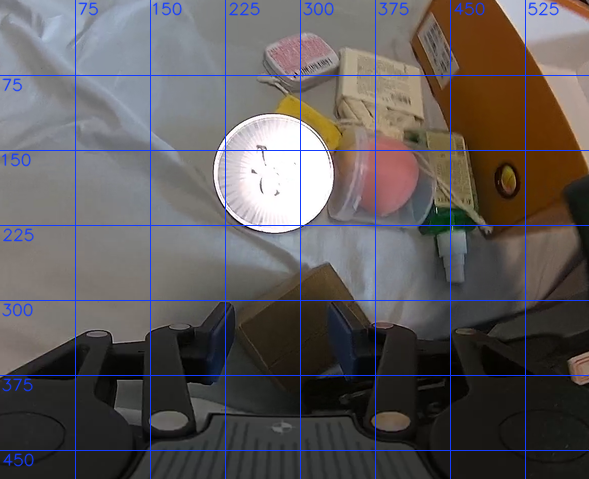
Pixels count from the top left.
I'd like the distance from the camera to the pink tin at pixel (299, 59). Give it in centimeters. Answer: about 28.6 centimeters
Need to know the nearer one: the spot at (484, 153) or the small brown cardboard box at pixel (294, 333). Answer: the small brown cardboard box at pixel (294, 333)
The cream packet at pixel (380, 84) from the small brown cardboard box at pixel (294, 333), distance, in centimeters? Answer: about 20.4 centimeters
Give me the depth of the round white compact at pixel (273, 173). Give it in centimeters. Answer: about 23.2 centimeters
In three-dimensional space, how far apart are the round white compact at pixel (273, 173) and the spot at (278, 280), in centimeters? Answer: about 6.8 centimeters
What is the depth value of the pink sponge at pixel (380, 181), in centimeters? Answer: about 23.1 centimeters
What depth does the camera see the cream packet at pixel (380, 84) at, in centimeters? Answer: about 27.7 centimeters
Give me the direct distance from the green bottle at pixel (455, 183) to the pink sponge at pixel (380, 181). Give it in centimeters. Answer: about 7.7 centimeters
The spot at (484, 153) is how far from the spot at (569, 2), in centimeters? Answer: about 24.3 centimeters
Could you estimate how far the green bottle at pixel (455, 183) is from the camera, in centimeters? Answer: about 26.6 centimeters
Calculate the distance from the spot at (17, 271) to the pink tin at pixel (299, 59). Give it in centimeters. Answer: about 27.3 centimeters
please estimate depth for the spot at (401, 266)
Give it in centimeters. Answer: about 26.5 centimeters
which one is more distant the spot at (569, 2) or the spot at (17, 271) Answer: the spot at (569, 2)
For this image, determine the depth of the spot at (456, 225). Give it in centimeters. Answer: about 26.4 centimeters
